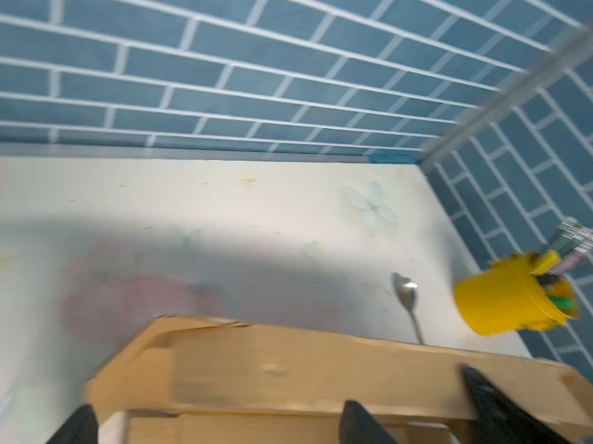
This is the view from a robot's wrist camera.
Looking through the camera, pixel (293,117) is about 54.0 cm away.
The camera sees pixel (558,233) at a depth of 60.2 cm.
The distance from the camera to pixel (13,265) is 26.9 cm.
Pixel (305,6) lies at roughly 37.5 cm from the camera.
Depth comparison of pixel (431,207) and pixel (358,209): the farther is pixel (431,207).
